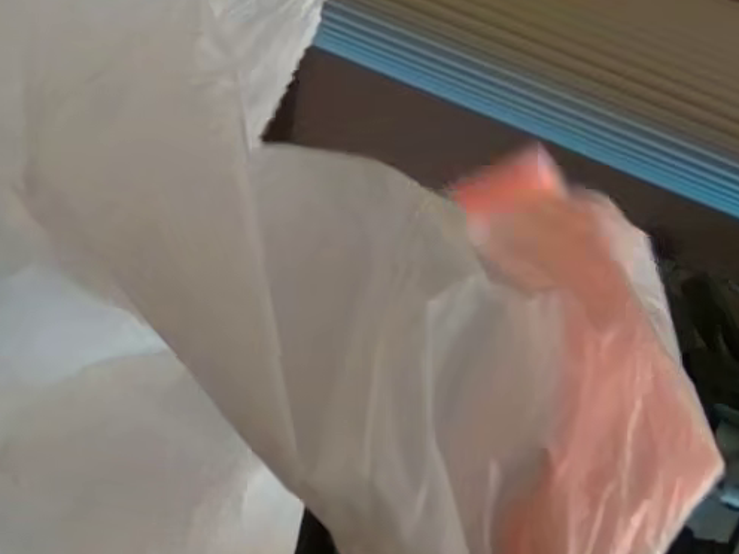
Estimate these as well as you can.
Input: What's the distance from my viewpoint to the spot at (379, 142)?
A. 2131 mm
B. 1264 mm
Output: B
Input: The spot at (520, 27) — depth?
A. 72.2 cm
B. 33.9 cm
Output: A
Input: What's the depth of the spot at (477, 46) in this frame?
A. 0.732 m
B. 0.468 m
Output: A
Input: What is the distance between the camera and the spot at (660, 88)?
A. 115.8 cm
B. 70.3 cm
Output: B
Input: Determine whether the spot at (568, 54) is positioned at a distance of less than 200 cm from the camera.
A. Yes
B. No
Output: A
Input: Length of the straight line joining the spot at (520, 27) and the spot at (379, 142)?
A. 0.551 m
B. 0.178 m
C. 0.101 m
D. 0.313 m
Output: A
